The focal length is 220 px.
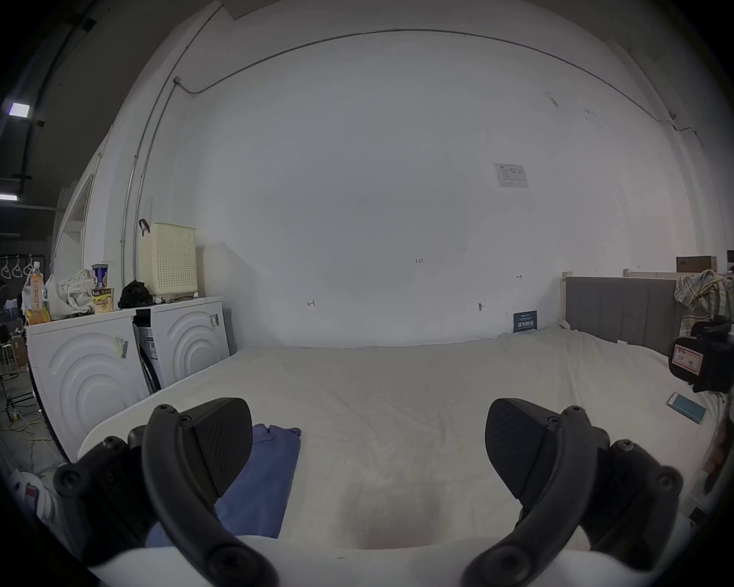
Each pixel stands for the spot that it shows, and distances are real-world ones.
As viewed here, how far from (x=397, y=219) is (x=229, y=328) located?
136.9cm

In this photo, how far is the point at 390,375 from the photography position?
2.643ft

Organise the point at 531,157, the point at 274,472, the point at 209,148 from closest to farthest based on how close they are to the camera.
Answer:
the point at 274,472
the point at 531,157
the point at 209,148

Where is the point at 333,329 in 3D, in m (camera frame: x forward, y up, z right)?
(1.312, -0.212, -0.198)

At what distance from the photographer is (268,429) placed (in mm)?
464

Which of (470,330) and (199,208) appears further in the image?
(199,208)

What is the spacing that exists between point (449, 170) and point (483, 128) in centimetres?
45.7

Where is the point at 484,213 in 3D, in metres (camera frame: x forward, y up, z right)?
(1.157, 0.472, 0.693)

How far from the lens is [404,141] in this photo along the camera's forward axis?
3.886 ft

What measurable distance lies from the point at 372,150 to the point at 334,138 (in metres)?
0.273

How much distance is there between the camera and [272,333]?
1373mm

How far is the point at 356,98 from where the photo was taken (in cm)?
119.5

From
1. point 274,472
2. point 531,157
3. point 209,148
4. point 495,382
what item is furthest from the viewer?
point 209,148

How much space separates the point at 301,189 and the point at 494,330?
1464mm

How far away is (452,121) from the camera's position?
3.699 ft

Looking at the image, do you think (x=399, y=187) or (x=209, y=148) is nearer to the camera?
(x=399, y=187)

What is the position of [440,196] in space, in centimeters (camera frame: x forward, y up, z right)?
(118.6, 56.5, 42.9)

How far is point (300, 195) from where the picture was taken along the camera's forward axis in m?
1.295

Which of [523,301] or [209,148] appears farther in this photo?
[209,148]

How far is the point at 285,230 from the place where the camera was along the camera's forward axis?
1322mm

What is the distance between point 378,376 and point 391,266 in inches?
25.41

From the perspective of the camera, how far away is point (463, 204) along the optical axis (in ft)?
3.843

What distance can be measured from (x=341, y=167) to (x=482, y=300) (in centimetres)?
115.8
